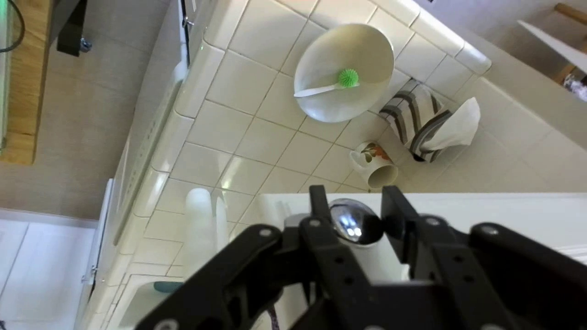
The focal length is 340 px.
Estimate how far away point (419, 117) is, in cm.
71.0
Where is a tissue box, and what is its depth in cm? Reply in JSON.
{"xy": [407, 114], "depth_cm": 73.9}
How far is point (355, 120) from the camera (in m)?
0.807
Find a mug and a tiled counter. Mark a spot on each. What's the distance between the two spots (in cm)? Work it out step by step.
Mug: at (373, 160), depth: about 81.0 cm
Tiled counter: at (216, 123), depth: about 71.0 cm
Difference in the image plane: about 36.3 cm
Depth difference = 81.0 - 71.0 = 10.0 cm
Distance = sqrt(difference in the image plane^2 + depth difference^2) = sqrt(36.3^2 + 10.0^2) = 37.7 cm
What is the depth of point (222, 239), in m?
0.765
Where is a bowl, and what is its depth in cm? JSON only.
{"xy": [316, 107], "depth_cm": 72.1}
